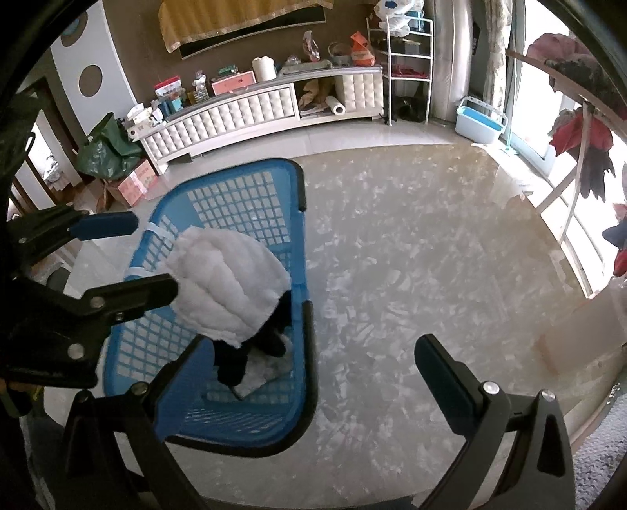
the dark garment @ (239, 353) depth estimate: 19.6 cm
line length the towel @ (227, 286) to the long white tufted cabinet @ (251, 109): 153.7 cm
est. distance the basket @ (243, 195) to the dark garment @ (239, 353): 18.0 cm
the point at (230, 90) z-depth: 111.8 cm
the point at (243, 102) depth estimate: 121.9 cm
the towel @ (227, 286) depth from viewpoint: 18.5 cm
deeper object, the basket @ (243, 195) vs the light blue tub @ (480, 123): the light blue tub
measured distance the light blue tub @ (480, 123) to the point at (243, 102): 155.1 cm
